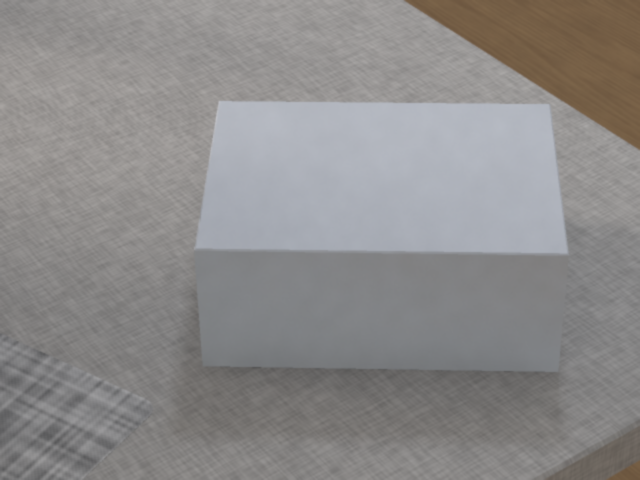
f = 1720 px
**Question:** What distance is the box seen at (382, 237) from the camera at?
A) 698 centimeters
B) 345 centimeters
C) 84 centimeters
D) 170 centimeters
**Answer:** C

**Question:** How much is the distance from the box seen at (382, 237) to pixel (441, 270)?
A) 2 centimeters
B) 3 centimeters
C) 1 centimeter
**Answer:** B

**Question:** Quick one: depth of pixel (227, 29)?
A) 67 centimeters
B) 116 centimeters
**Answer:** B

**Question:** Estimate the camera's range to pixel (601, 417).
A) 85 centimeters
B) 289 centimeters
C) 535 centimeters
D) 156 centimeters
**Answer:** A

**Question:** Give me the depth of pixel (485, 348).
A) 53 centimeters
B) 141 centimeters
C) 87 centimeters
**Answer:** C

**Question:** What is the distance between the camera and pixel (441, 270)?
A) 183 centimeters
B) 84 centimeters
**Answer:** B

